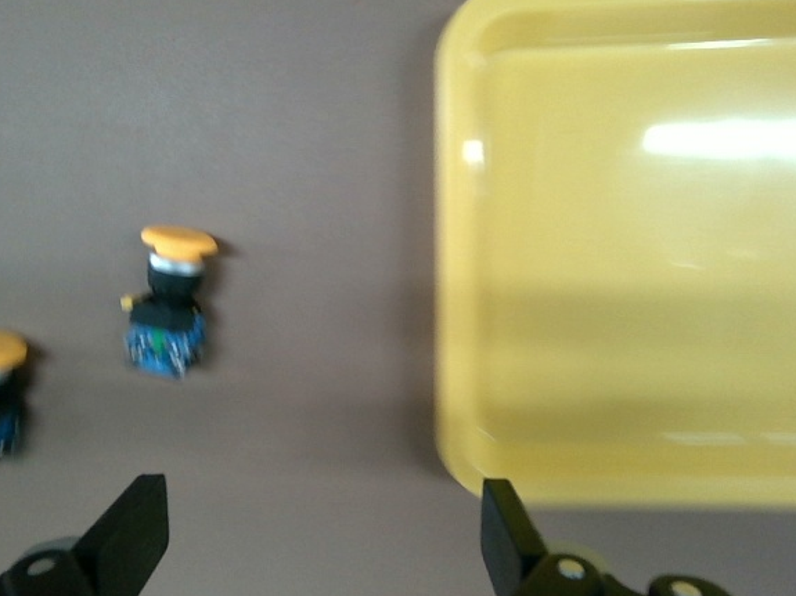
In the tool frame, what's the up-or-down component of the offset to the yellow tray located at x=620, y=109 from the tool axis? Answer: 143 millimetres up
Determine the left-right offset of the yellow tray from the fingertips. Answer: 147 millimetres right
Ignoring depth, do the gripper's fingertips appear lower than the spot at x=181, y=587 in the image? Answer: no
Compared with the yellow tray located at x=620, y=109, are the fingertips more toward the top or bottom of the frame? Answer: bottom
